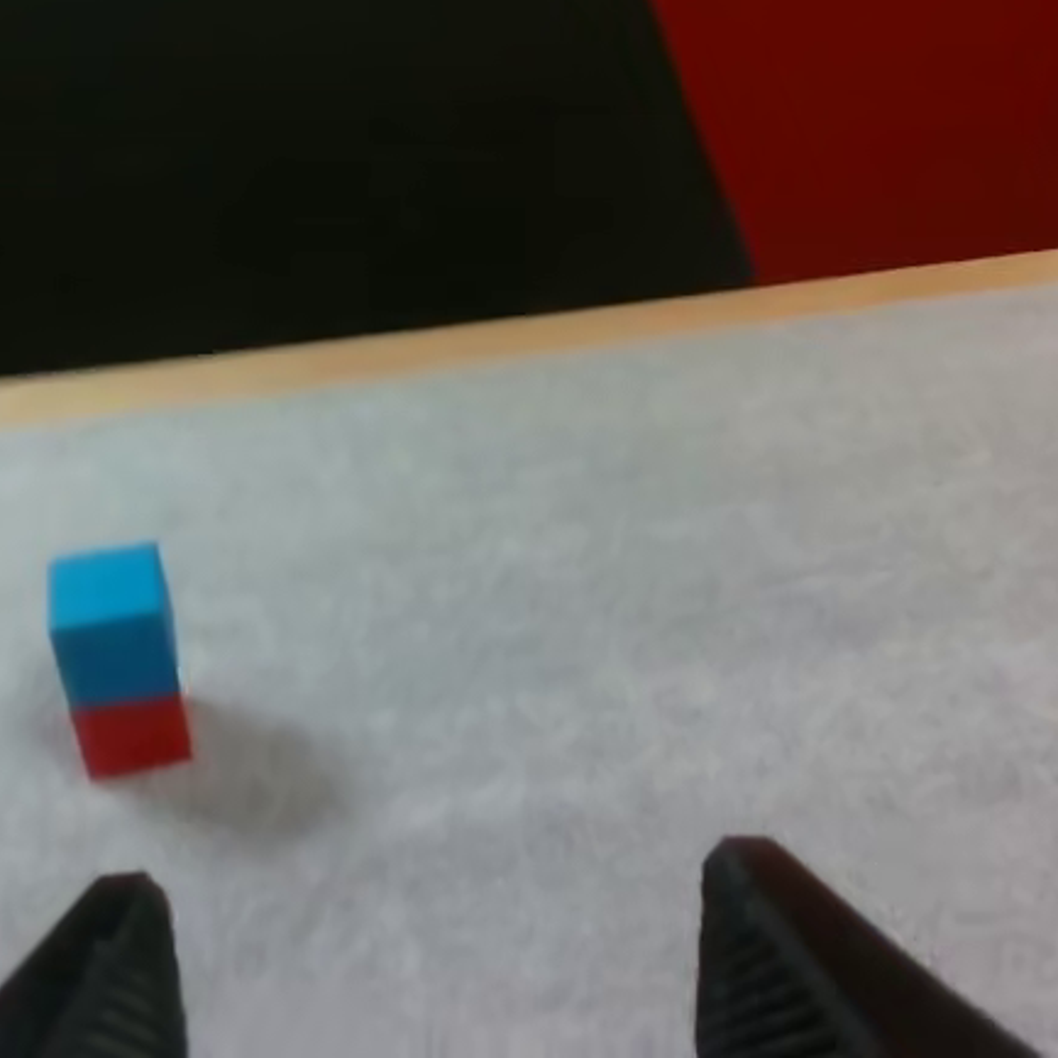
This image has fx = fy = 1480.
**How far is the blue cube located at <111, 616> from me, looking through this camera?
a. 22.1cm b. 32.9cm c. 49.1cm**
c. 49.1cm

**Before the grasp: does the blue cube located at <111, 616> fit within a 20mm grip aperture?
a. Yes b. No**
b. No

